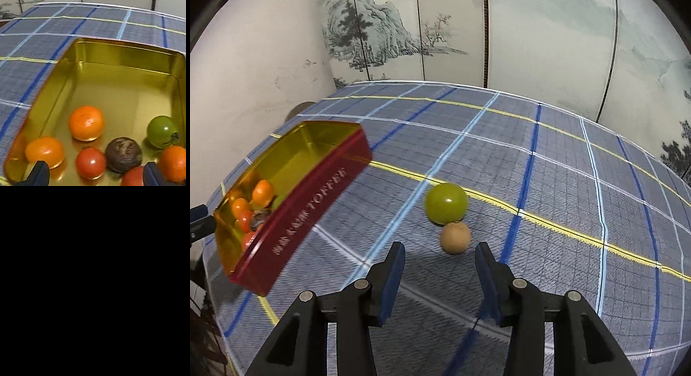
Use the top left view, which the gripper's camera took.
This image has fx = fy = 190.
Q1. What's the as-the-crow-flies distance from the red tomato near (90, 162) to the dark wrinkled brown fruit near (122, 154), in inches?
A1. 1.3 in

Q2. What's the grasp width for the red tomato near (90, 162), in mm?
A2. 30 mm

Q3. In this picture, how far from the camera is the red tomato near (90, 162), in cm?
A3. 17.1 cm

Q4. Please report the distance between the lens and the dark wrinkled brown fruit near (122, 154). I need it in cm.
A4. 17.7 cm

